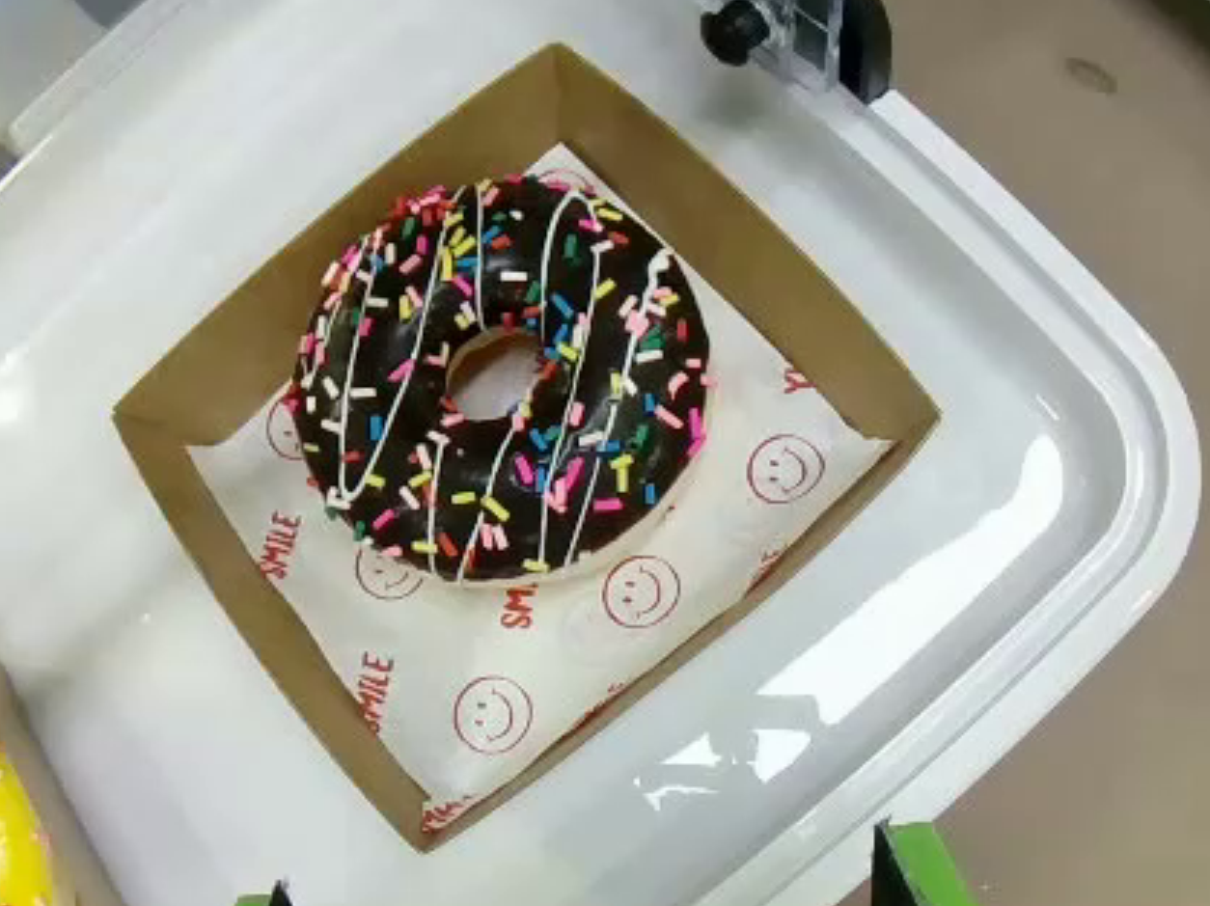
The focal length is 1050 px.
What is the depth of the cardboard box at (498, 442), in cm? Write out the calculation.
Actual size: about 15.0 cm
Edges: (249, 645), (771, 221)
Apparent size = sqrt((771 - 249)^2 + (645 - 221)^2) = 673 px
Distance = focal length * actual size / apparent size = 1050 * 15.0 / 673 = 23.4 cm
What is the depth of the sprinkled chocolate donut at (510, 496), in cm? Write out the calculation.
Actual size: about 8.9 cm
Edges: (296, 379), (707, 379)
Apparent size = 707 - 296 = 411 px
Distance = focal length * actual size / apparent size = 1050 * 8.9 / 411 = 22.7 cm
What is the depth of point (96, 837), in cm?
25.8
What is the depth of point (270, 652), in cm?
22.8
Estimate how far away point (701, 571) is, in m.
0.23
